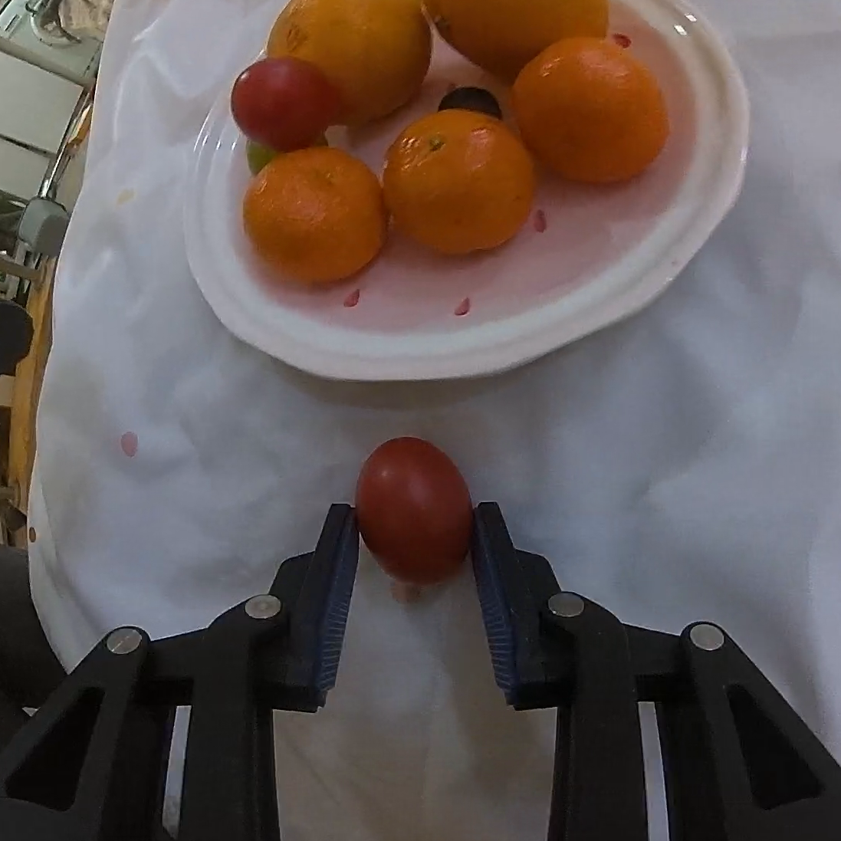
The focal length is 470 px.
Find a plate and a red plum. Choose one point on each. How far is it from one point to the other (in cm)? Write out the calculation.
Plate: pixel (434, 349), depth ≈ 11.4 cm
Red plum: pixel (415, 507), depth ≈ 11.0 cm
Gap in the image plane ≈ 3.8 cm
Depth gap = 11.4 - 11.0 = 0.4 cm
Total distance = sqrt(gap in the image plane^2 + depth gap^2) = sqrt(3.8^2 + 0.4^2) = 3.8 cm
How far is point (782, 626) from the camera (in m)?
0.073
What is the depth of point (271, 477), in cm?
15.1
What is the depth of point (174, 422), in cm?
16.9
